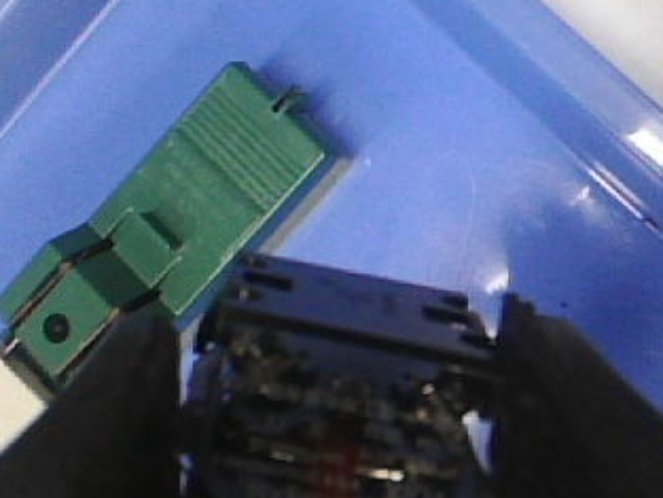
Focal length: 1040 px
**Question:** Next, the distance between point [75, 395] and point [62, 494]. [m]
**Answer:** Around 0.020 m, point to point.

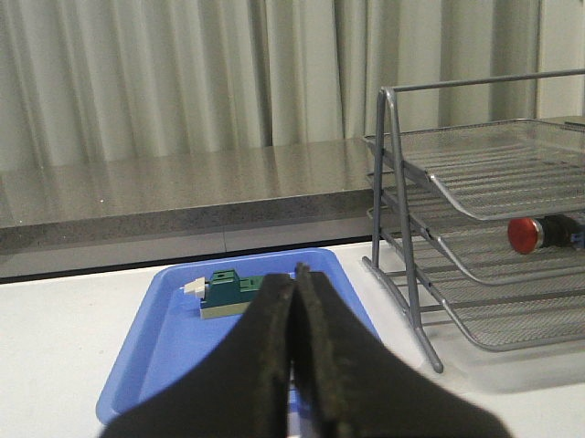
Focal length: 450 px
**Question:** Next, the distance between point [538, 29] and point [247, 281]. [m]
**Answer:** Around 1.122 m, point to point.

